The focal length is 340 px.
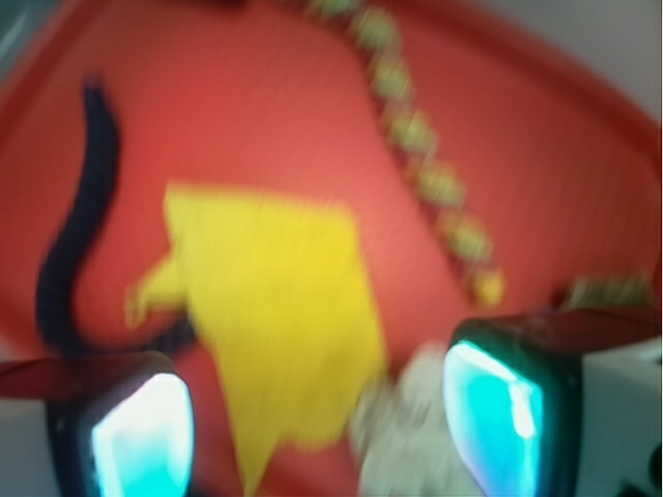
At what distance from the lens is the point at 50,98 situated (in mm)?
189

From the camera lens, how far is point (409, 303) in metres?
0.178

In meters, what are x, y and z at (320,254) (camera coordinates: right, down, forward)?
(0.003, 0.000, 0.178)

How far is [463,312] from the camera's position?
0.178m

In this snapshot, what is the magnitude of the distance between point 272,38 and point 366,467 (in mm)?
234

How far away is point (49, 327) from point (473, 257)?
0.730 ft

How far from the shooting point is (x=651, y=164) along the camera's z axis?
0.184 metres

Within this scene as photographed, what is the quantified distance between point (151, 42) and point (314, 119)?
11.0cm

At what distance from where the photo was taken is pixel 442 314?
0.583 ft

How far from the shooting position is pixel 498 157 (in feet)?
0.623

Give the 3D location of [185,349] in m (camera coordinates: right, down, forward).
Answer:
(-0.065, 0.049, 0.172)

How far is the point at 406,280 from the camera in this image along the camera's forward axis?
0.591 ft

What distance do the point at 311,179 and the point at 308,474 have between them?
0.502 ft

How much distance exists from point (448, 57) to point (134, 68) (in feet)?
0.610

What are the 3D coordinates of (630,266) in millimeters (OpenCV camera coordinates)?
(183, 8, 182)

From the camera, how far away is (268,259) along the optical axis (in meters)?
0.177

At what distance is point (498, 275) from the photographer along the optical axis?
17.8cm

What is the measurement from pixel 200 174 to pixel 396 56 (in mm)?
131
